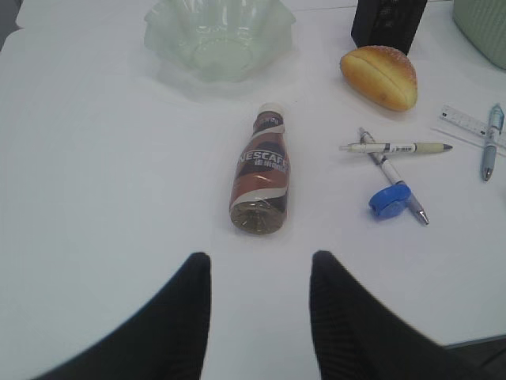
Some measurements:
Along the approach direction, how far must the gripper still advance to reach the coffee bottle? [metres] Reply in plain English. Along the gripper's pointing direction, the coffee bottle lies ahead of the fingertips by 0.261 meters.
